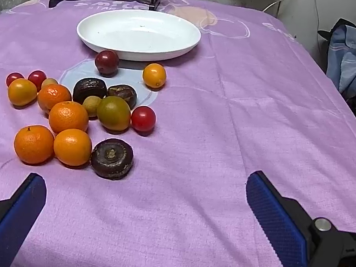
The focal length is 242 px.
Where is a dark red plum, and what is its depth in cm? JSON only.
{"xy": [107, 62], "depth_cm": 36.8}
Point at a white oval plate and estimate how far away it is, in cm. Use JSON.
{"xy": [138, 35], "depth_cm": 51.5}
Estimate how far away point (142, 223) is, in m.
0.177
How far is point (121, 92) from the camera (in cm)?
31.3
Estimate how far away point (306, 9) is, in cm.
113.2
